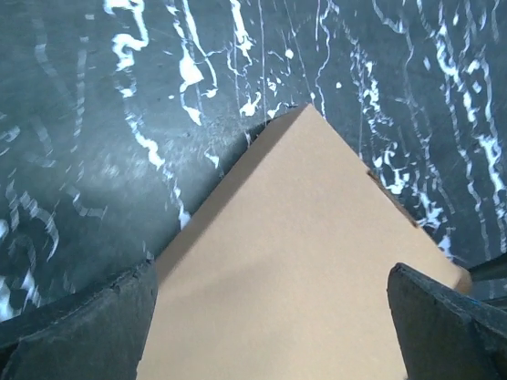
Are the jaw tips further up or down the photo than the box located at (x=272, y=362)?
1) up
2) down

1

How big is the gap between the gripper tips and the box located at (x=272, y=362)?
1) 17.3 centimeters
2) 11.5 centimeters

2

